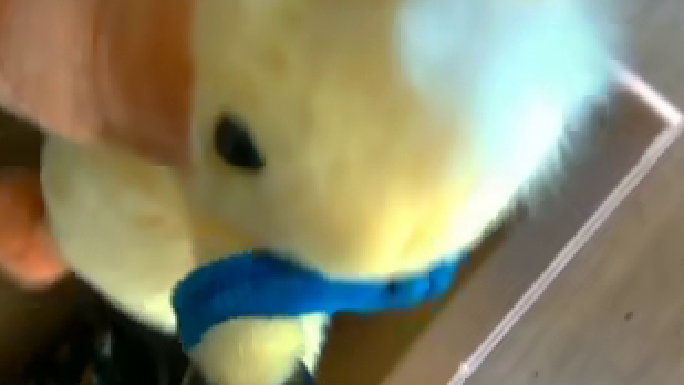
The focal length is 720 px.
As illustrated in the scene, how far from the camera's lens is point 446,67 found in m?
0.08

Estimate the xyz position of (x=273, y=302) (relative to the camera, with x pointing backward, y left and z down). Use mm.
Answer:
(-88, 9, 13)

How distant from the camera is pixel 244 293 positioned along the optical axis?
0.09 meters

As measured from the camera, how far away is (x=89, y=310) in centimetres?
20.5

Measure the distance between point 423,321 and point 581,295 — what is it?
0.516 ft

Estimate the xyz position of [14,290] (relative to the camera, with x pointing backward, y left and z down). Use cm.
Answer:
(-19.9, 9.4, 2.8)

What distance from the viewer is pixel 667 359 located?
0.32 m

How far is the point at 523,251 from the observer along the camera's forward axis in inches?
5.38

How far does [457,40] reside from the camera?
8.4cm

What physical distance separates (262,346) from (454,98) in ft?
0.12

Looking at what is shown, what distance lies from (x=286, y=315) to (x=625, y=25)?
0.18 metres

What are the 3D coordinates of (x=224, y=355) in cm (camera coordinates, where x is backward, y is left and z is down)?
(-8.4, 1.4, 1.9)

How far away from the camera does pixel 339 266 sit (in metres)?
0.09

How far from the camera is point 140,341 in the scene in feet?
0.68

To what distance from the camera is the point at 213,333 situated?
0.09m
